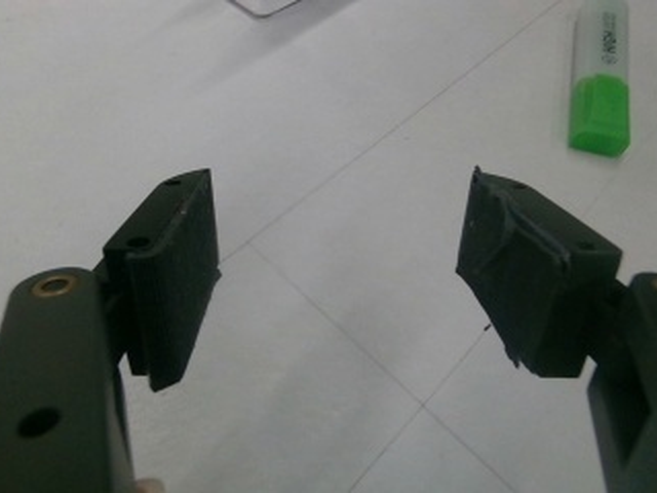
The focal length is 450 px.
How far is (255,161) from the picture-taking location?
21.1 centimetres

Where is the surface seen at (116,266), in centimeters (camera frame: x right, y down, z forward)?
(-3.8, 0.4, 7.8)

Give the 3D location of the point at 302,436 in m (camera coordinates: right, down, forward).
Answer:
(-0.009, 0.063, 0.148)

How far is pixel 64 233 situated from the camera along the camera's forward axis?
186mm

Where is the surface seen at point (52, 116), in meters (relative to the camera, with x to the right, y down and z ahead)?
(-0.143, -0.068, 0.223)

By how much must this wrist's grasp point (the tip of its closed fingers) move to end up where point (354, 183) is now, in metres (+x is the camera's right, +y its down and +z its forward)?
(0.011, -0.024, 0.098)

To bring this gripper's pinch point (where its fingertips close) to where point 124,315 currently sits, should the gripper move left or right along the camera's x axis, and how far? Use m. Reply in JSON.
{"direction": "left", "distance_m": 0.037}

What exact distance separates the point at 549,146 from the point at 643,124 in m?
0.054

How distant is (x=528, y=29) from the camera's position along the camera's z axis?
0.270 meters

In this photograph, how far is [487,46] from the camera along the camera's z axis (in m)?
0.260

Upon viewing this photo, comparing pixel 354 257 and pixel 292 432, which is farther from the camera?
pixel 354 257

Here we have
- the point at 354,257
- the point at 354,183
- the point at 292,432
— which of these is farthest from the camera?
the point at 354,183

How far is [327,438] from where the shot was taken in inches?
5.83

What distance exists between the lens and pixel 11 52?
0.820ft

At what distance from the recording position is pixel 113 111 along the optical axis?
0.226 metres

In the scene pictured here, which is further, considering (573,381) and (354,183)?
(354,183)

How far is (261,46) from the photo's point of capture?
25.7 cm

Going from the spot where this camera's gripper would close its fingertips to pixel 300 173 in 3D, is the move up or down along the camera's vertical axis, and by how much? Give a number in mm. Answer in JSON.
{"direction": "up", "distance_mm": 29}

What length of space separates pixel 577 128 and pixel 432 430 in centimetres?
15.7

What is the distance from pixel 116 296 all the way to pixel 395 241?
0.130m

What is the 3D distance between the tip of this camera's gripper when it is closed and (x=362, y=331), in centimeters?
7.2

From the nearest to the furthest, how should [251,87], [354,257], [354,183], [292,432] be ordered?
1. [292,432]
2. [354,257]
3. [354,183]
4. [251,87]

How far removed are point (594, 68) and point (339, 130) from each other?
13.2cm

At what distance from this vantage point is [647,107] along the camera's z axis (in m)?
0.235

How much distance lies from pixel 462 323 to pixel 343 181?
8.2 cm

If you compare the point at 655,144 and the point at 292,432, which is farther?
the point at 655,144

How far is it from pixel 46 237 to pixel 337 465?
0.493 feet
